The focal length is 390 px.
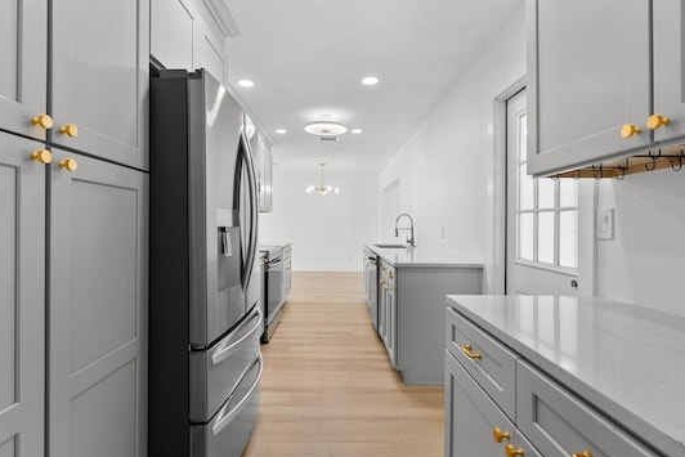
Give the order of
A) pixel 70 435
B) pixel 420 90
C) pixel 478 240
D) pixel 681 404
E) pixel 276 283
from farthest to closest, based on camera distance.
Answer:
pixel 276 283, pixel 420 90, pixel 478 240, pixel 70 435, pixel 681 404

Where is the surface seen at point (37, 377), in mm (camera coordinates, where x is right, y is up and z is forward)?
(-739, -362, 942)

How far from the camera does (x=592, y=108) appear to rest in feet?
3.91

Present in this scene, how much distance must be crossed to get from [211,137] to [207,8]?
4.08ft

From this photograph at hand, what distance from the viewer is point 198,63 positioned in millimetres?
2146

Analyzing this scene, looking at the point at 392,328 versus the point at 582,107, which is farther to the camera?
the point at 392,328

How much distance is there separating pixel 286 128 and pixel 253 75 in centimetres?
195

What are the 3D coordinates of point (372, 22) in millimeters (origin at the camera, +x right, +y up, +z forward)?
(197, 1353, 2565)

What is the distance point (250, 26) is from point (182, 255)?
6.15 feet

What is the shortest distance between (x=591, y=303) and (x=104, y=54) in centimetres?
191

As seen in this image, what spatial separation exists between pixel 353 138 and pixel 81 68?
5.19 metres

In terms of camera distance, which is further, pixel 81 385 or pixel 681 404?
pixel 81 385

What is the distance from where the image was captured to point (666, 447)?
1.89ft

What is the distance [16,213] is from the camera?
88 cm

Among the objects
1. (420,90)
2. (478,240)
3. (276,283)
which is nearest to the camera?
(478,240)

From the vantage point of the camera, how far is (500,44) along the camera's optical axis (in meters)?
2.69

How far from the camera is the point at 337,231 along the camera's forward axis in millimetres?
10337

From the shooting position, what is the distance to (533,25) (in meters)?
1.50

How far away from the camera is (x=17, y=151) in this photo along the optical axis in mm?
874

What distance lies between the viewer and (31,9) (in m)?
0.90

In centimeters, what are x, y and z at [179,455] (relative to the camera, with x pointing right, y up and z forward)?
(-61, -85, 148)

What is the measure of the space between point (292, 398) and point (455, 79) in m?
3.03

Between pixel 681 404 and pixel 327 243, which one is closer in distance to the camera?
pixel 681 404
